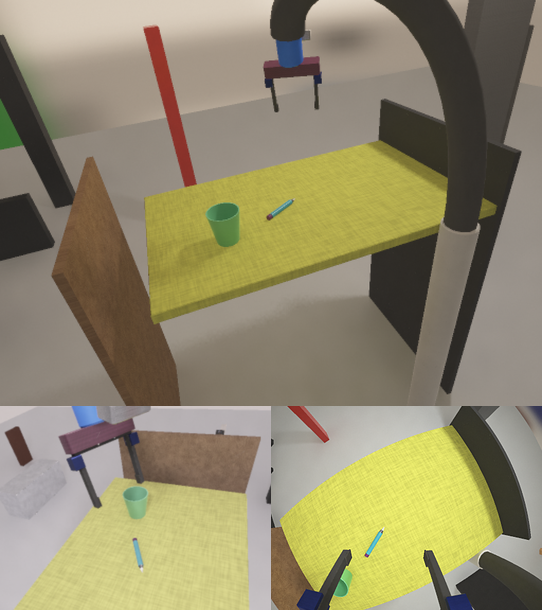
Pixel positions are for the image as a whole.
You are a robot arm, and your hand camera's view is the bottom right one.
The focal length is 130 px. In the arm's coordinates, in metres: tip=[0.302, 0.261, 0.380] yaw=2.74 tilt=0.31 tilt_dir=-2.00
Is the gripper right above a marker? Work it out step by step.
Marker: pixel (374, 543)
Going straight down, the gripper lands at: (391, 529)
Gap right in the picture ≈ -0.059 m
Gap up in the picture ≈ -0.047 m
Picture right, in the arm's axes = (cos(yaw), sin(yaw)) = (cos(2.74), sin(2.74)) = (-0.920, 0.391)
Picture up, in the arm's axes = (-sin(yaw), cos(yaw)) = (-0.391, -0.920)
Move = gap right × picture right + gap up × picture up = -0.059 × (-0.920, 0.391) + (-0.047) × (-0.391, -0.920) = (0.073, 0.020) m
Goal = tip + move = (0.302, 0.261) + (0.073, 0.020) = (0.375, 0.281) m
Length of the move = √(0.073² + 0.020²) = 0.076 m
Lined up (within 0.02 m)? 0.076 ≥ 0.02, so no
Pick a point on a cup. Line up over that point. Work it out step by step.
Cup: pixel (342, 586)
Going straight down, the gripper lands at: (391, 529)
Gap right in the picture ≈ -0.195 m
Gap up in the picture ≈ -0.224 m
Picture right, in the arm's axes = (cos(yaw), sin(yaw)) = (cos(2.74), sin(2.74)) = (-0.920, 0.391)
Picture up, in the arm's axes = (-sin(yaw), cos(yaw)) = (-0.391, -0.920)
Move = gap right × picture right + gap up × picture up = -0.195 × (-0.920, 0.391) + (-0.224) × (-0.391, -0.920) = (0.267, 0.130) m
Goal = tip + move = (0.302, 0.261) + (0.267, 0.130) = (0.569, 0.391) m
Length of the move = √(0.267² + 0.130²) = 0.297 m
Lined up to begin with (within 0.02 m)? 0.297 ≥ 0.02, so no
